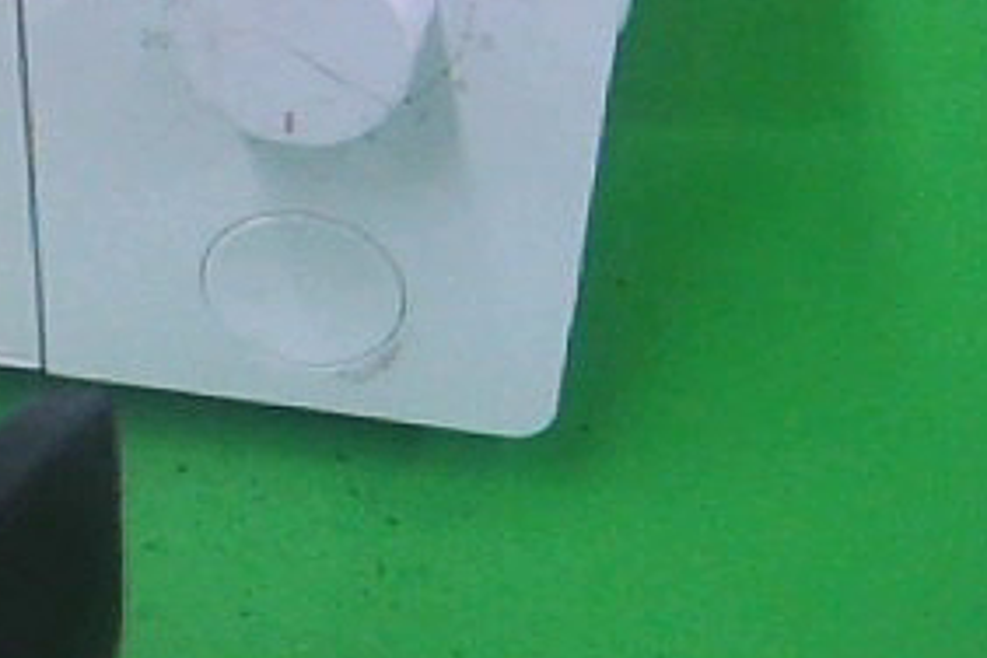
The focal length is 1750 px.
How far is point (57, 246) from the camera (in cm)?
30.1
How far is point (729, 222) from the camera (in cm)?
40.7
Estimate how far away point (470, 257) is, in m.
0.297
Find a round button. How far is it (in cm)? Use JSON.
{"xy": [302, 285], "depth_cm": 30.1}
